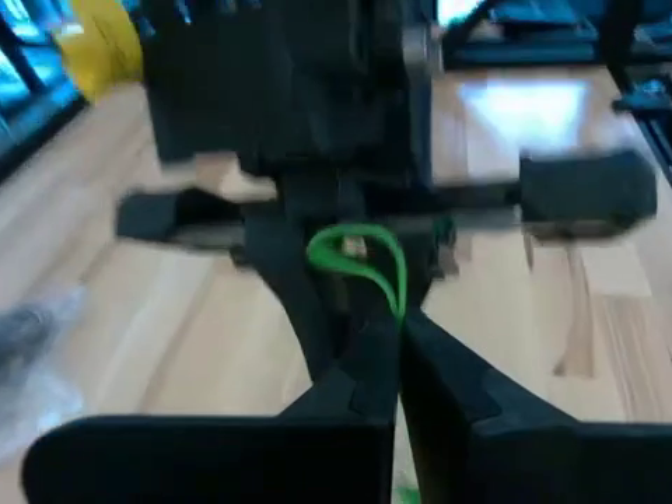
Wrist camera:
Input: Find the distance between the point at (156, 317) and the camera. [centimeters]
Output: 38.3 cm
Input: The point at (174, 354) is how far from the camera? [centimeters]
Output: 35.3 cm
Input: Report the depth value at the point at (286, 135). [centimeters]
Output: 10.5 cm
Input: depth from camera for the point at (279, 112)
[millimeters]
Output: 101 mm
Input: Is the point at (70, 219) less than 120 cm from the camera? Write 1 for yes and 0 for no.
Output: 1
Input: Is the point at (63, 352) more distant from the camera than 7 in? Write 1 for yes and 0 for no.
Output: 1
